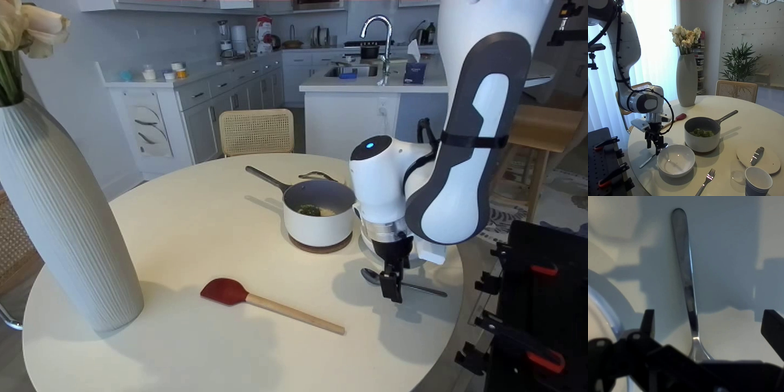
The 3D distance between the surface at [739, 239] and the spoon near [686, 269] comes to 5 cm.
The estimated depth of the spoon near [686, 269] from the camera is 18 cm.
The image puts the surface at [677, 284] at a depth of 18 cm.
